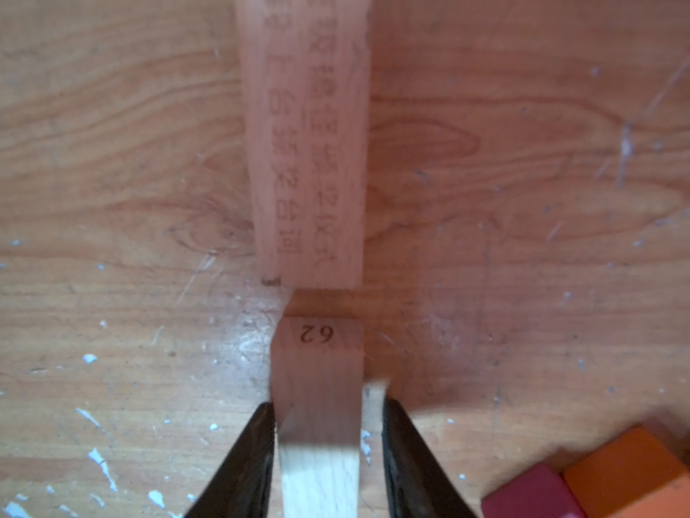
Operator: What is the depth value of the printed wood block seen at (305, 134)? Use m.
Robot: About 0.057 m.
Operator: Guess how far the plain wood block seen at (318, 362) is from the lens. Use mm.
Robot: About 76 mm.
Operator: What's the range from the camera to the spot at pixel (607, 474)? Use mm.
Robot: About 97 mm.
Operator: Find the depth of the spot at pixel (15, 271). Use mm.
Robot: About 84 mm.
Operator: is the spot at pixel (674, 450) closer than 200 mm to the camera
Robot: Yes.
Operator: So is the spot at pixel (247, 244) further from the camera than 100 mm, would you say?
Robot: No.
